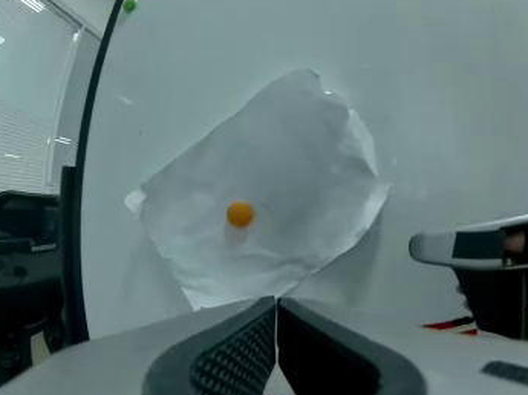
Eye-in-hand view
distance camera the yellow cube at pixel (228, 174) There isn't a yellow cube in this view.
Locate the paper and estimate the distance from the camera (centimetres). (276, 176), 26.5 cm
